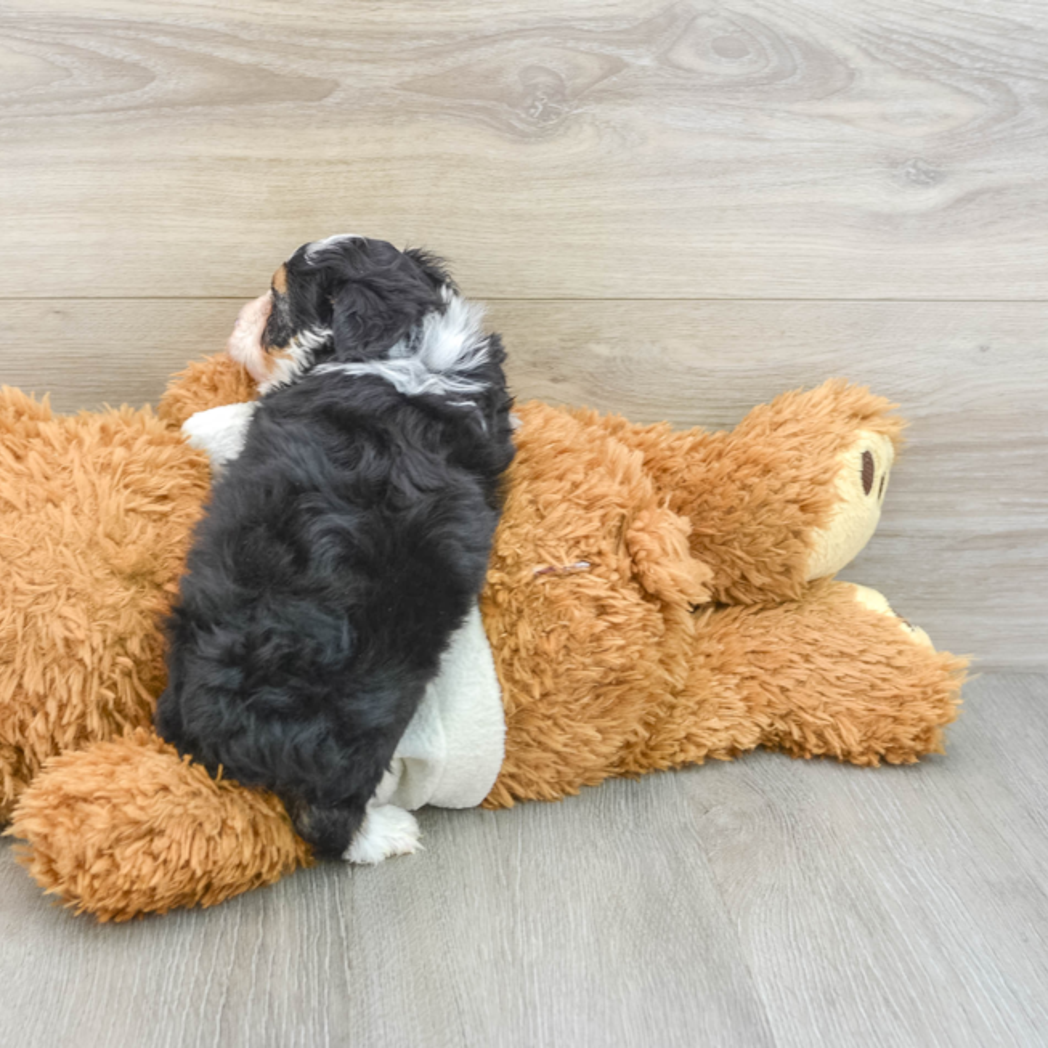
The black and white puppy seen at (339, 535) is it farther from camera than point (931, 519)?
No
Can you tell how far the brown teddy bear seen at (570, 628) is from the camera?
58.6 centimetres
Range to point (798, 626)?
65.6 centimetres
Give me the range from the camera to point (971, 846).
60.0 centimetres
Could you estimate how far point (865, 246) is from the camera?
66.4 centimetres
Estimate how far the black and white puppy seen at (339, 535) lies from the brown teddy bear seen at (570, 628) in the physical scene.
11.7 centimetres
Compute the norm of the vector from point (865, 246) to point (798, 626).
19.0 centimetres
